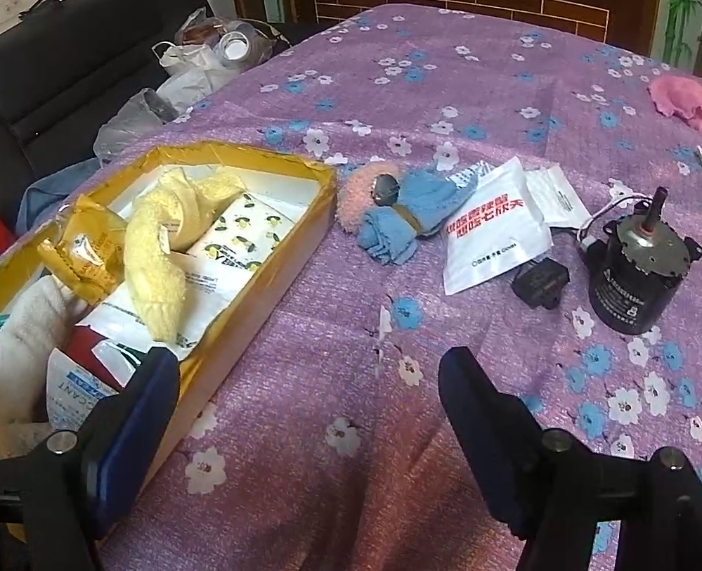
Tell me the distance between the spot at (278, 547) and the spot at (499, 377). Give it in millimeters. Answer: 147 millimeters
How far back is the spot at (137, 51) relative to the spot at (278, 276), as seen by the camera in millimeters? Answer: 806 millimeters
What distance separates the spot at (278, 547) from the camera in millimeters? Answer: 174 millimeters
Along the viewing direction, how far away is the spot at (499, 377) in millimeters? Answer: 233 millimeters
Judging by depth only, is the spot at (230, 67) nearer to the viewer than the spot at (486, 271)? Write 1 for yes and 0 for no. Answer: 0
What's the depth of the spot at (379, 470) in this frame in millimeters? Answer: 186 millimeters
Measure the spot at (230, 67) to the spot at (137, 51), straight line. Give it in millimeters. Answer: 344 millimeters
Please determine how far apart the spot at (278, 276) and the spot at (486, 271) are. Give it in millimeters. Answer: 129 millimeters
